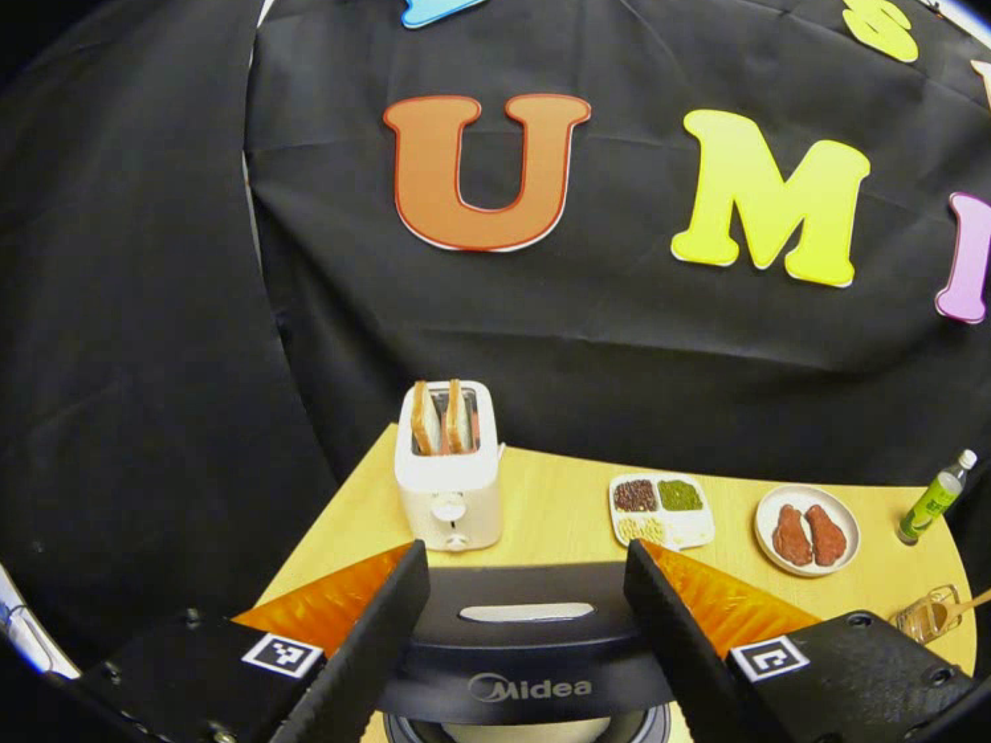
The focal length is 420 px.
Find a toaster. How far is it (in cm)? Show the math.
Pixel: (451, 464)
Opposite edges: (395, 465), (497, 465)
Apparent span = 497 − 395 = 102 px
True span ≈ 10.7 cm
Distance = focal length × true span / apparent span = 420 × 10.7 / 102 = 44.1 cm
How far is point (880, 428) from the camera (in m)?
0.66
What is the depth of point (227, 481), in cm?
64.9
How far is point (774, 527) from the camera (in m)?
0.50
